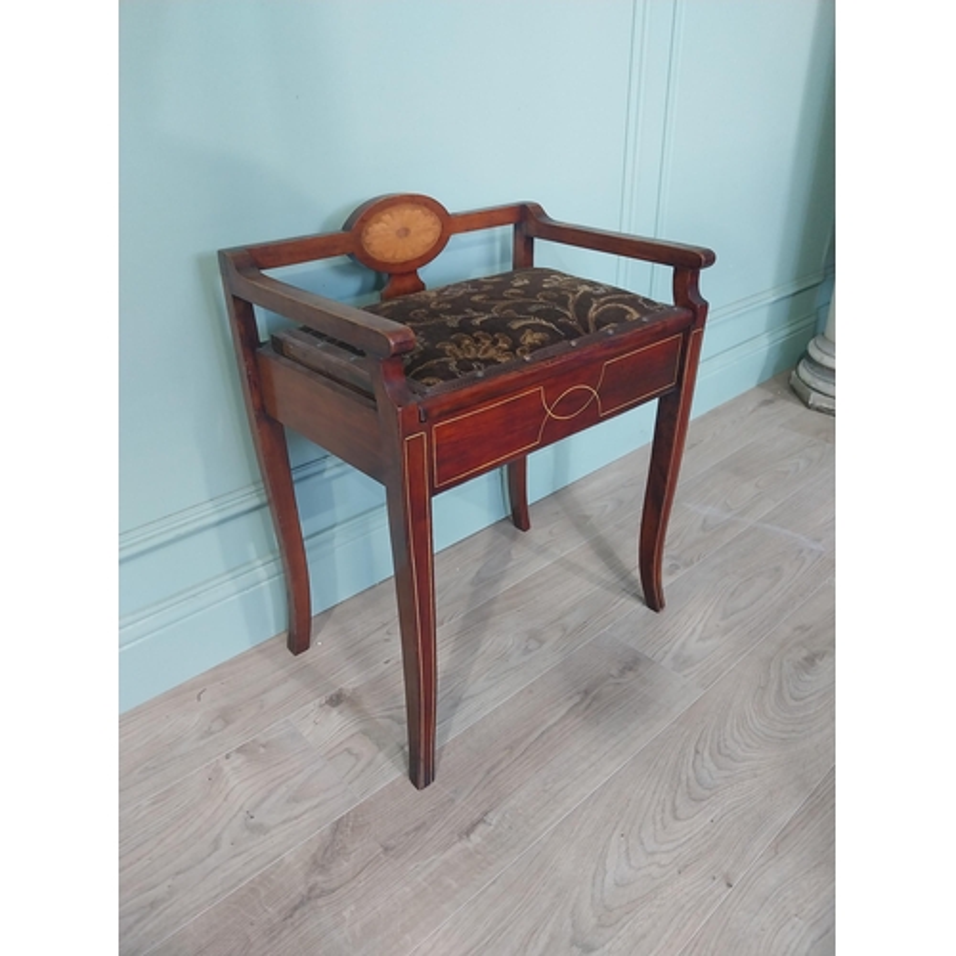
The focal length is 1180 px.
The real-world distance between the tapered stool leg seen at [272, 475] and the inlaid oval medallion seen at [402, 232] is approximately 35 cm.
The real-world distance between the armrest seen at [318, 310] and the seat cushion seen at [503, 322] is approximately 24 cm.
In the real world, the longest dimension of the seat cushion seen at [503, 322] is about 44 cm.
Between the armrest seen at [318, 310] and the inlaid oval medallion seen at [402, 232], the lens is nearest to the armrest.
The distance between the lens and the seat cushion seen at [503, 322] is 141 cm.
The armrest seen at [318, 310] is approximately 4 cm in width.
Side to side, the width of the tapered stool leg seen at [272, 475] is about 4 cm.
